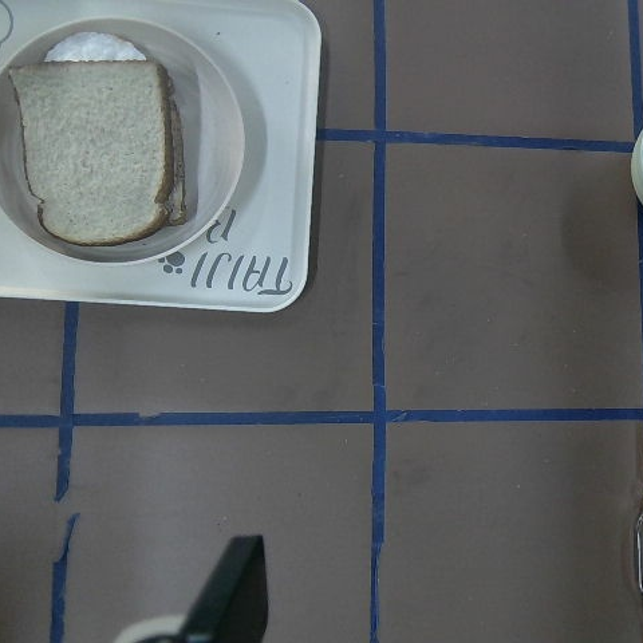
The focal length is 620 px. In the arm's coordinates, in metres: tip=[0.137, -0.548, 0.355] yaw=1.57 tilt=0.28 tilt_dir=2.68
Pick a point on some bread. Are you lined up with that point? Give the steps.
Bread: pixel (102, 141)
Going straight down, the gripper lands at: (367, 453)
Offset right in the image: about -0.199 m
Offset up in the image: about 0.237 m
Image right, in the arm's axes = (cos(yaw), sin(yaw)) = (cos(1.57), sin(1.57)) = (0.001, 1.000)
Image up, in the arm's axes = (-sin(yaw), cos(yaw)) = (-1.000, 0.001)
Move = offset right * image right + offset up * image up = -0.199 * (0.001, 1.000) + 0.237 * (-1.000, 0.001) = (-0.237, -0.199) m
Goal = tip + move = (0.137, -0.548) + (-0.237, -0.199) = (-0.100, -0.747) m
Length of the move = sqrt((-0.237)^2 + (-0.199)^2) = 0.309 m
Lined up (within 0.02 m)? 0.309 >= 0.02, so no
